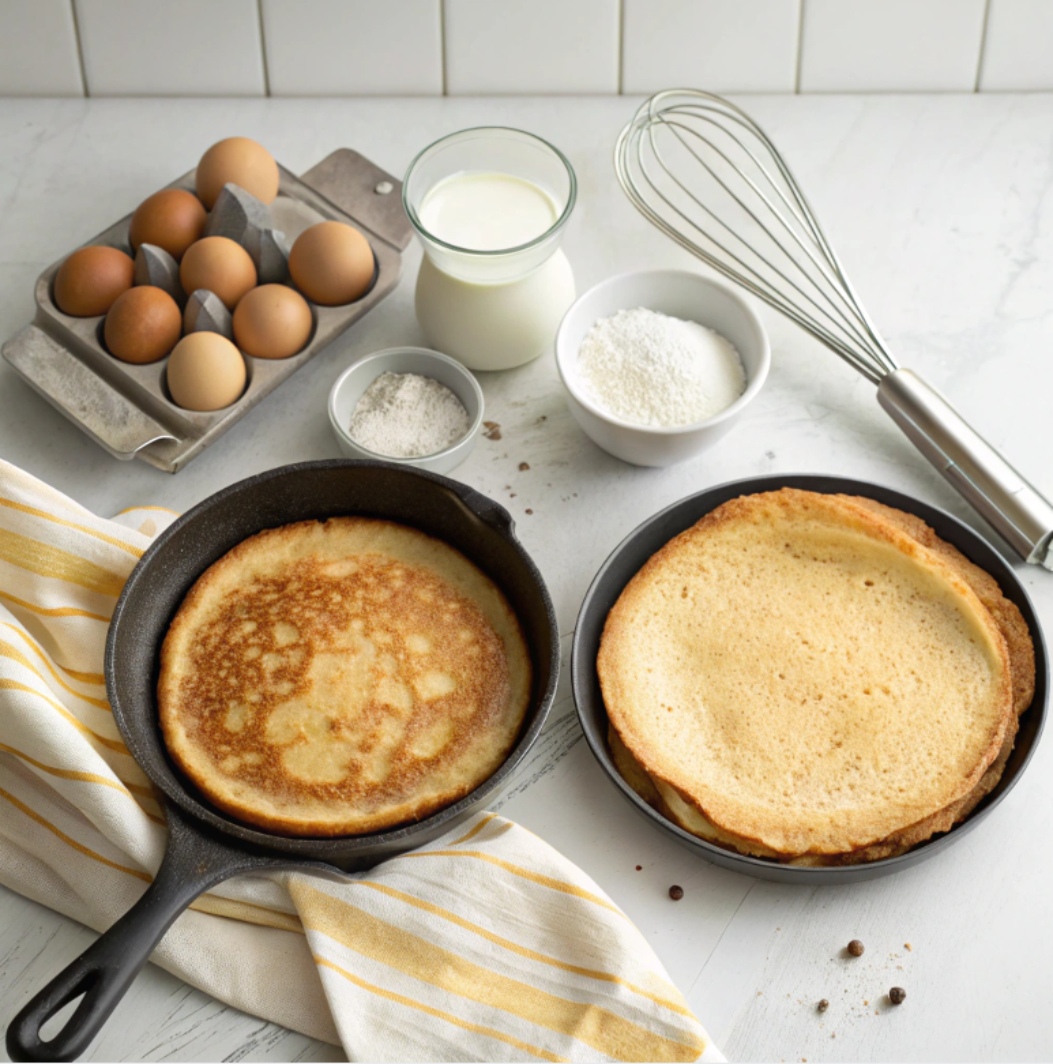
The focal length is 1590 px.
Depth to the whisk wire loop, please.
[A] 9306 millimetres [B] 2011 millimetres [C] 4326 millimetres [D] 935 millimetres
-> D
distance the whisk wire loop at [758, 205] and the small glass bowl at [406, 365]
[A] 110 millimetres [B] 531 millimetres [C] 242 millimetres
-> C
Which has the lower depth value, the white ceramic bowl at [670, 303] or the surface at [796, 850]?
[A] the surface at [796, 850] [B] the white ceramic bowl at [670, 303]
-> A
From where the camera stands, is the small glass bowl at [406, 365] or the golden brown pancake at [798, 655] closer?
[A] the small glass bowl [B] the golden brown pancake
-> B
